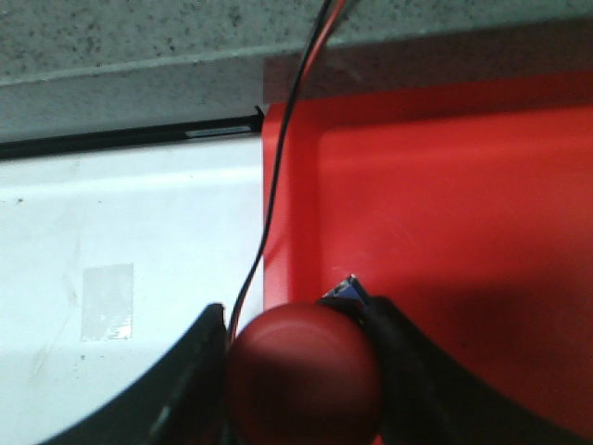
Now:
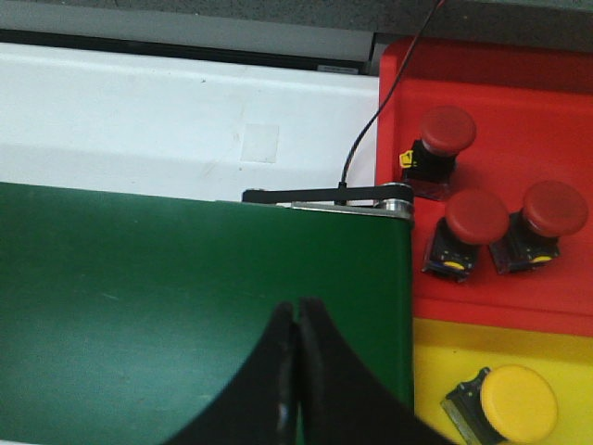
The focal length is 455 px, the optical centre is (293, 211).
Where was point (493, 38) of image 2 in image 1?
[448, 77]
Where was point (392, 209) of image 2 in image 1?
out of view
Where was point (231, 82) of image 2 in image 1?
[58, 195]
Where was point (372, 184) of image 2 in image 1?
hidden
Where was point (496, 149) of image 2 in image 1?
[491, 253]
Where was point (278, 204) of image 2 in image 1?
out of view
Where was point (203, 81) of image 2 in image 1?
[19, 200]
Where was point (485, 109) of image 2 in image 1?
[466, 170]
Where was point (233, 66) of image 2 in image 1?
[59, 162]
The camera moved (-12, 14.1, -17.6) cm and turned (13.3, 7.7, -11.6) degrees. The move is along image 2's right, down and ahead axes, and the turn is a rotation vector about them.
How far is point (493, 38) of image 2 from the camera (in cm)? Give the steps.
Match in image 1: (448, 77)
Lens distortion: small
Without the rotation = (448, 77) rotated by (-13.3, -7.7, 11.6) degrees = (390, 214)
Shift in y = 214 - 38 = 176 px
Pixels from centre = 214 - 211 = 3 px
Depth = (focal length × move down - pixels from centre × move ahead) / shift = (455 × 14.1 - 3 × (-17.6)) / 176 = (6415.5 - (-52.8)) / 176 = 6468.3 / 176 = 36.8 cm
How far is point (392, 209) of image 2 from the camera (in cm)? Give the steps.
Match in image 1: out of view, so can't triangulate
Depth ≈ 29.2 cm
